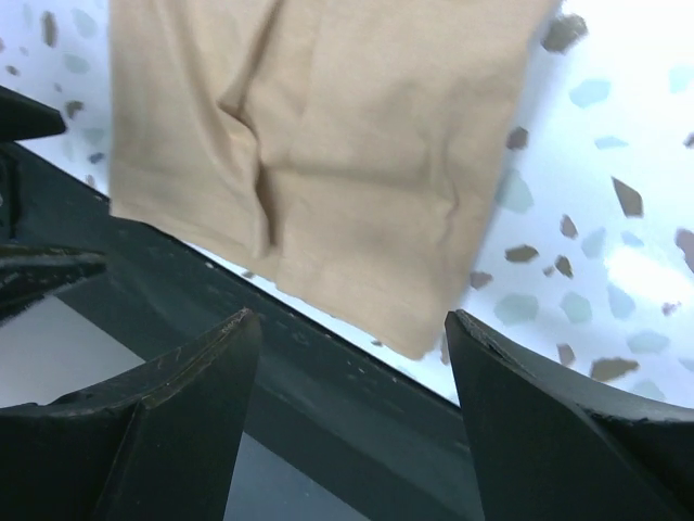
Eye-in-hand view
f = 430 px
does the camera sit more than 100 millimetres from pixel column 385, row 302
Yes.
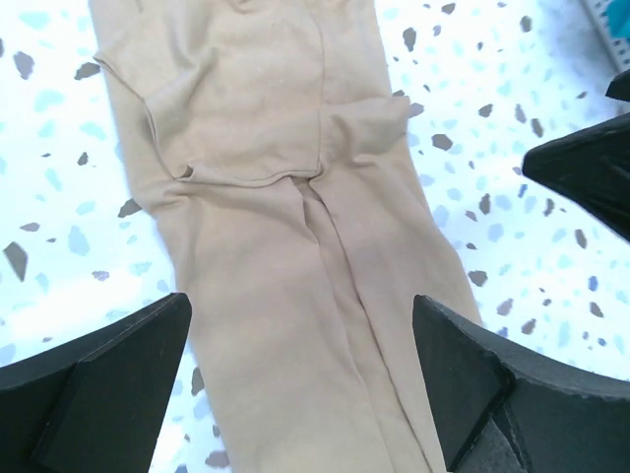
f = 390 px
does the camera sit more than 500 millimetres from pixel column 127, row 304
No.
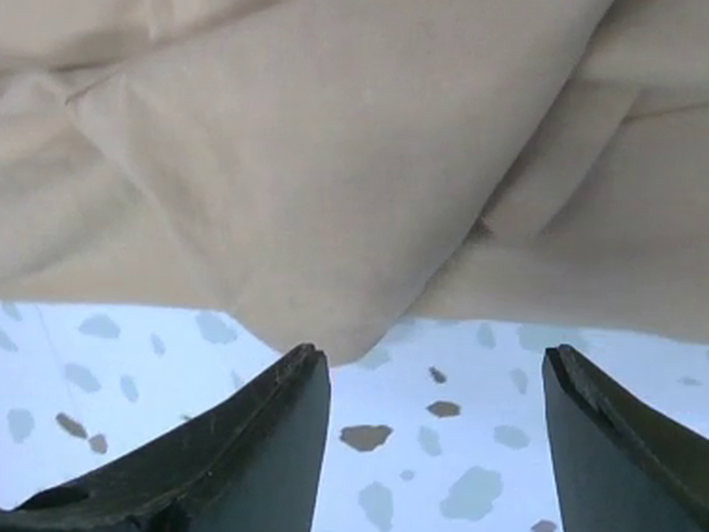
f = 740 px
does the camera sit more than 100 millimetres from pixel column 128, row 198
Yes.
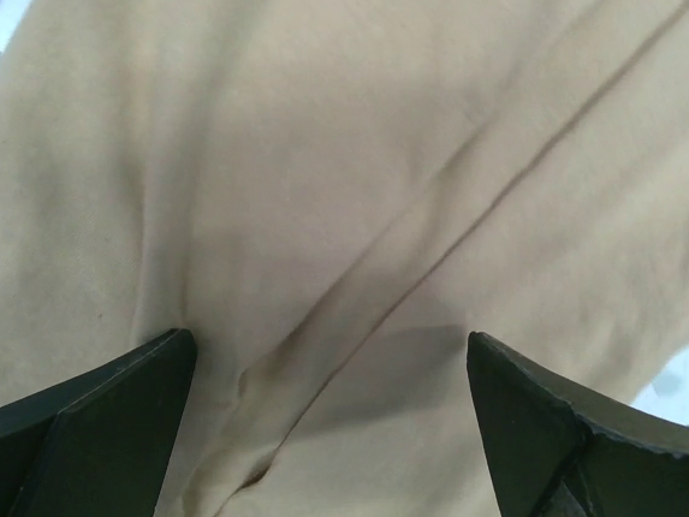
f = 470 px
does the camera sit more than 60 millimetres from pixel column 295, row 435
Yes.
